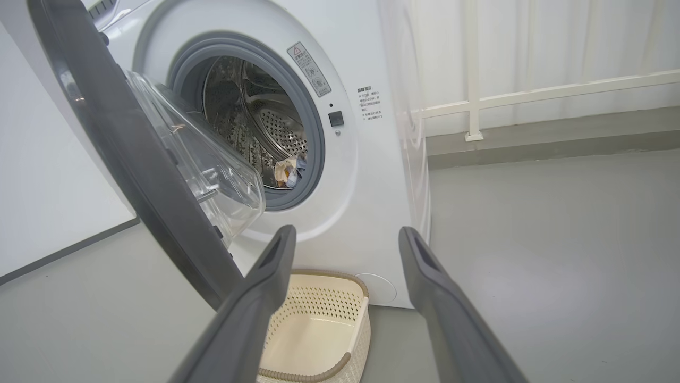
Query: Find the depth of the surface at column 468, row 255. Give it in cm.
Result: It's roughly 73.7 centimetres from the lens.
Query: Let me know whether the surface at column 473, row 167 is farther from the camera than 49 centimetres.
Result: Yes
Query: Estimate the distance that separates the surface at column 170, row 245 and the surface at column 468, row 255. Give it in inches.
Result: I'd say 28.9 inches.
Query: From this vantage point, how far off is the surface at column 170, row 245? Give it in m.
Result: That's 0.225 metres.
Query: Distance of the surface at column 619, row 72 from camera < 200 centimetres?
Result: Yes
